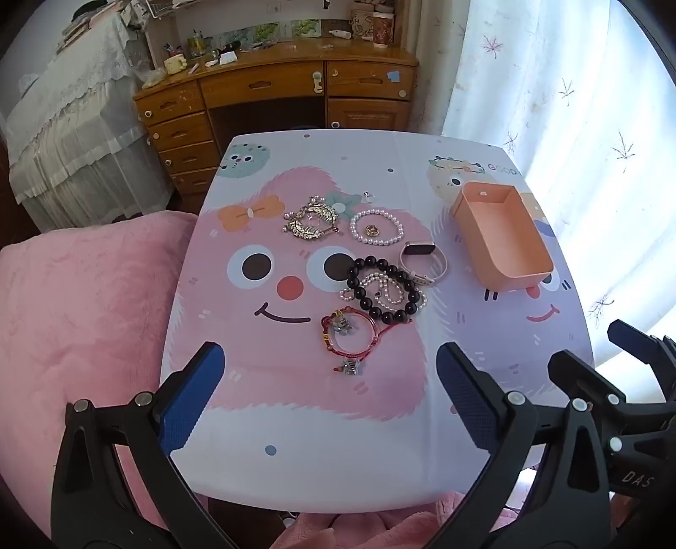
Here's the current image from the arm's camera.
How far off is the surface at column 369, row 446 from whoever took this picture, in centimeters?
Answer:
23.2 centimeters.
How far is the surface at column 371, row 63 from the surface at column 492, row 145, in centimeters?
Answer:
54.8 centimeters.
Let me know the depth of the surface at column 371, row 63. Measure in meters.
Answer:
0.733 meters.
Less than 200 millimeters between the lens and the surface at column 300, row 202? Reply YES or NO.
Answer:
NO.
